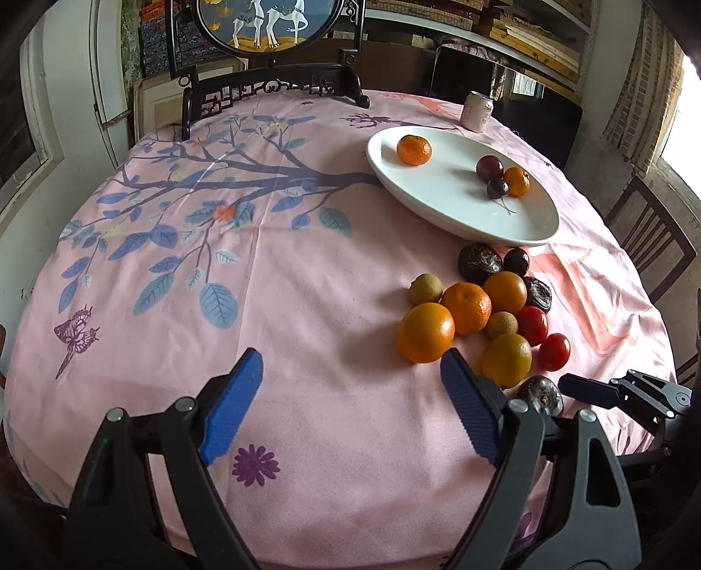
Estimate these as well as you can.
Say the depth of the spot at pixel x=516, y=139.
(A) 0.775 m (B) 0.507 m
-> (B)
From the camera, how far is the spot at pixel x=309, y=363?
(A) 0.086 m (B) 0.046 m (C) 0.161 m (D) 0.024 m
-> (C)
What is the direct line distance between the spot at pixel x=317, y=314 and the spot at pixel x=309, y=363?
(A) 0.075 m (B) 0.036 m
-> (B)
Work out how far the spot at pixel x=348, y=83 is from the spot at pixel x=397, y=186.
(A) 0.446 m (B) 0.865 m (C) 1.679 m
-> (A)
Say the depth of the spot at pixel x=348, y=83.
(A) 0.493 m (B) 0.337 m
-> (A)
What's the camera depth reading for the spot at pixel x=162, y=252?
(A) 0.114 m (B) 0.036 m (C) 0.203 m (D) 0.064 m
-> (C)
